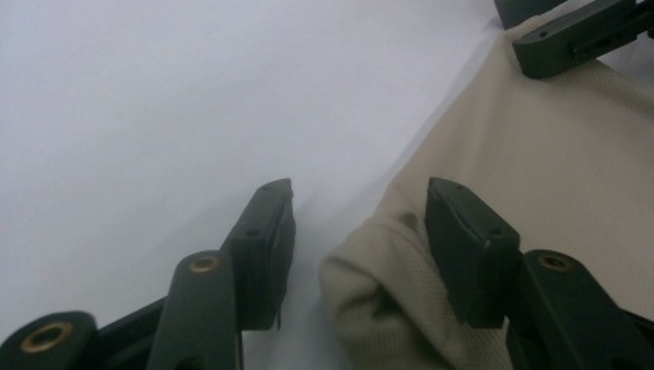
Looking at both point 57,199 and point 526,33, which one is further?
point 526,33

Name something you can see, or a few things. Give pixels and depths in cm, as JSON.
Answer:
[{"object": "garment", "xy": [542, 176], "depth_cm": 11.6}]

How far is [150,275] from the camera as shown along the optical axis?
0.344ft

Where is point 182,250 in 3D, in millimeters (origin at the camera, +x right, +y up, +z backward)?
(-47, -22, -109)

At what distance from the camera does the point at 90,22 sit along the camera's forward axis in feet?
0.491

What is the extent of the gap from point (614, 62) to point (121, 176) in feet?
0.763

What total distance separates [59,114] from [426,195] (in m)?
0.139

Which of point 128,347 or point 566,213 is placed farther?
point 566,213

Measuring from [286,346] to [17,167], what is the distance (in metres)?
0.112

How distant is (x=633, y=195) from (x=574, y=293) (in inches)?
3.38

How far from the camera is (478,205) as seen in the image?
7.9 centimetres

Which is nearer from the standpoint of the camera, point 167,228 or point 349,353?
point 349,353

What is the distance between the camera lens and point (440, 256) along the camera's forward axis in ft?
0.283

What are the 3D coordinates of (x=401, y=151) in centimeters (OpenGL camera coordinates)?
(3.0, 1.3, -13.2)

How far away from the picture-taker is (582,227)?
10.5 cm

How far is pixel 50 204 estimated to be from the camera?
112 millimetres

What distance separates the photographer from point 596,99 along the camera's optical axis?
0.141 m

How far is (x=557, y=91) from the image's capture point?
14.4cm
